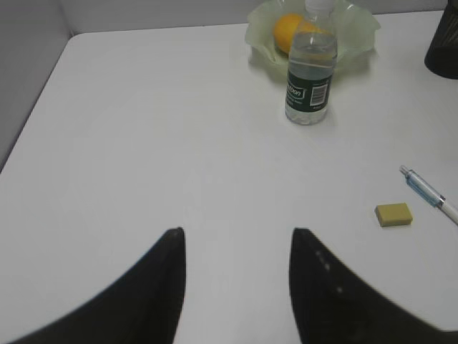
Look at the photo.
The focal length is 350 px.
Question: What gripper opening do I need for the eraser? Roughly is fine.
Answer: 1 in.

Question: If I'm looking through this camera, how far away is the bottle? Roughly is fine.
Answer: 17 in.

